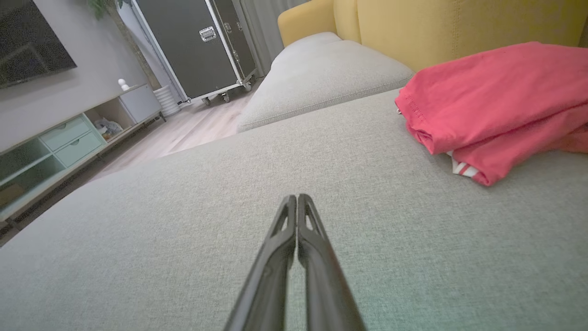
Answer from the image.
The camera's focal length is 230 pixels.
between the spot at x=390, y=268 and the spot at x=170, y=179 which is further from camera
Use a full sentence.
Looking at the spot at x=390, y=268 and the spot at x=170, y=179, the one further back is the spot at x=170, y=179.
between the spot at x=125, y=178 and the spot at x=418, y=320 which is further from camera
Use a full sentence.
Looking at the spot at x=125, y=178 and the spot at x=418, y=320, the one further back is the spot at x=125, y=178.
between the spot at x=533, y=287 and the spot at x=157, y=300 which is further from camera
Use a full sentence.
Looking at the spot at x=533, y=287 and the spot at x=157, y=300, the one further back is the spot at x=157, y=300.
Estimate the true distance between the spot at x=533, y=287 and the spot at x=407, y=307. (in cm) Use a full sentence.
The estimated distance from the spot at x=407, y=307 to the spot at x=533, y=287 is 7.4 centimetres.
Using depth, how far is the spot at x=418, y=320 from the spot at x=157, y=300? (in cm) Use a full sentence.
The real-world distance between the spot at x=418, y=320 and the spot at x=157, y=300 is approximately 20.5 centimetres.
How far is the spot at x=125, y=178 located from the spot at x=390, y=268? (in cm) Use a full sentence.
A string stretched from the spot at x=125, y=178 to the spot at x=390, y=268 would measure 51.3 centimetres.
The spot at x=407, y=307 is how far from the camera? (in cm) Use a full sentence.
Along the camera's viewing axis, the spot at x=407, y=307 is 13.9 centimetres out.
